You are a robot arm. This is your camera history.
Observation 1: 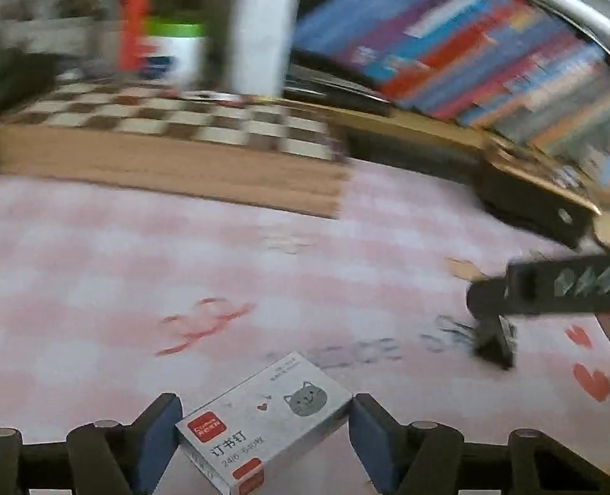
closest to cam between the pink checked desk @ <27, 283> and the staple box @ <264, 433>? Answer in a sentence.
The staple box is in front.
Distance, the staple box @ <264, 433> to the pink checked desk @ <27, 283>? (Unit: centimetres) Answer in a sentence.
It's about 18.2 cm.
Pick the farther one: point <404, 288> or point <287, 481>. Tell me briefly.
Farther: point <404, 288>
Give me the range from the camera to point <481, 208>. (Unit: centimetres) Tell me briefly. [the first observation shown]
45.7 cm from the camera.
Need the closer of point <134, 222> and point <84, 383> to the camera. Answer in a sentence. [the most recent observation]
Point <84, 383> is closest.
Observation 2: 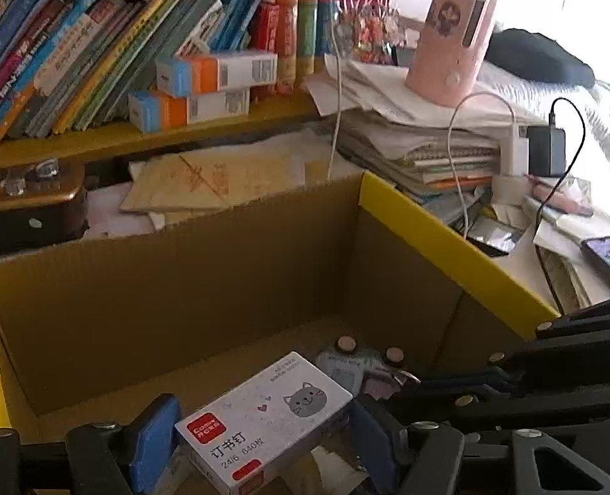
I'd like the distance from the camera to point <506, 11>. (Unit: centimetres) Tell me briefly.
Roughly 113.5 cm from the viewpoint.
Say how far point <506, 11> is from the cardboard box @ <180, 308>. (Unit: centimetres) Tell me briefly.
Just about 129.9 cm.
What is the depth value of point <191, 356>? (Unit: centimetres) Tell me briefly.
29.4 cm, roughly.
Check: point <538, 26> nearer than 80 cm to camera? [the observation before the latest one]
yes
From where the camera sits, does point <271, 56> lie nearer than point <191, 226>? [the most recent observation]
no
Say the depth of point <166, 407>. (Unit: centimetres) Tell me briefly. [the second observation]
Depth: 12.5 cm.
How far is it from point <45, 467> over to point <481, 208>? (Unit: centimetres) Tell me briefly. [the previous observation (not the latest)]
Best guess: 45.2 cm.
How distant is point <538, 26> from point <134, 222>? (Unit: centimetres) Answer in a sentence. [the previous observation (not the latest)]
I'd say 52.3 cm.
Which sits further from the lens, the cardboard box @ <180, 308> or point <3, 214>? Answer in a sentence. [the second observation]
Point <3, 214> is farther.
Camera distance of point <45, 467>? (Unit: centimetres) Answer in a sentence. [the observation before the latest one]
The depth is 7.9 cm.
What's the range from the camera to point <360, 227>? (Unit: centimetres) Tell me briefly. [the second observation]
Looks like 30.8 cm.
